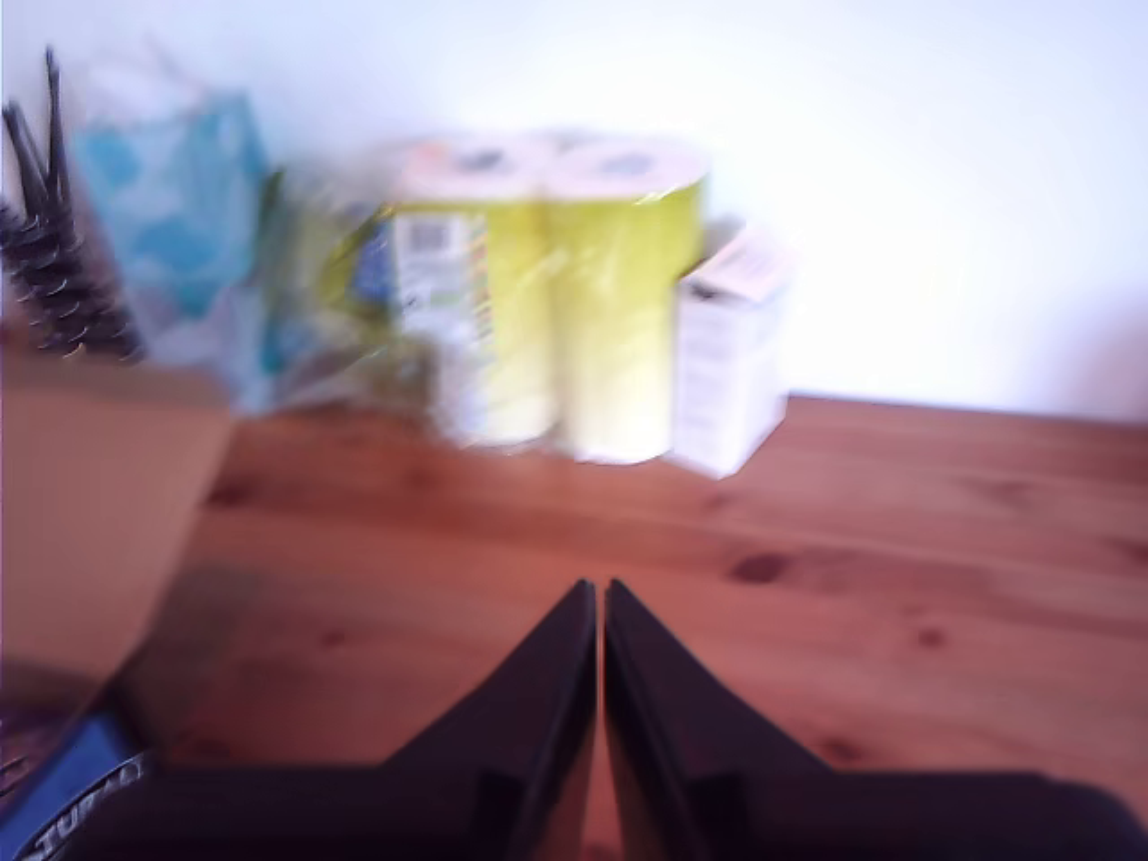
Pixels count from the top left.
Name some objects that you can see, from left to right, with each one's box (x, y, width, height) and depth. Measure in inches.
1. cardboard box: [0, 344, 230, 361]; 16.9 in
2. blue package: [0, 694, 152, 167]; 14.3 in
3. clear plastic bag: [260, 165, 174, 253]; 27.7 in
4. white carton: [671, 228, 122, 249]; 23.3 in

